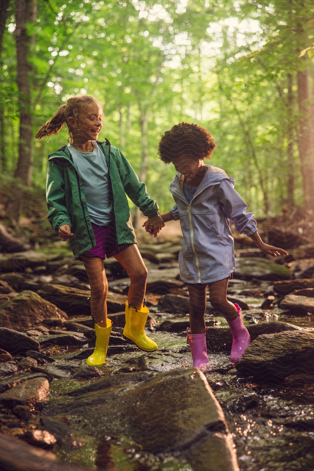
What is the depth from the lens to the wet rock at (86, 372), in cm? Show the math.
Edge pixels: (72, 375), (104, 374)
Actual size across the view ~ 19.1 cm
Size in the image = sqrt((104 - 72)**2 + (375 - 374)**2) = 32 px
Focal length ~ 400 px
Distance = focal length * actual size / size in the image = 400 * 19.1 / 32 = 238.8 cm
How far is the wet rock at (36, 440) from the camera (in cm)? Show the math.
Edge pixels: (24, 432), (55, 443)
Actual size across the view ~ 13.3 cm
Size in the image = sqrt((55 - 24)**2 + (443 - 432)**2) = 33 px
Distance = focal length * actual size / size in the image = 400 * 13.3 / 33 = 161.2 cm
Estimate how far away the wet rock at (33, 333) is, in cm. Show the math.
Edge pixels: (25, 332), (42, 332)
Actual size across the view ~ 13.5 cm
Size in the image = 42 - 25 = 17 px
Distance = focal length * actual size / size in the image = 400 * 13.5 / 17 = 317.6 cm
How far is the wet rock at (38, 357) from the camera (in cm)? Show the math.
Edge pixels: (27, 350), (51, 362)
Actual size across the view ~ 17.7 cm
Size in the image = sqrt((51 - 27)**2 + (362 - 350)**2) = 27 px
Distance = focal length * actual size / size in the image = 400 * 17.7 / 27 = 262.2 cm
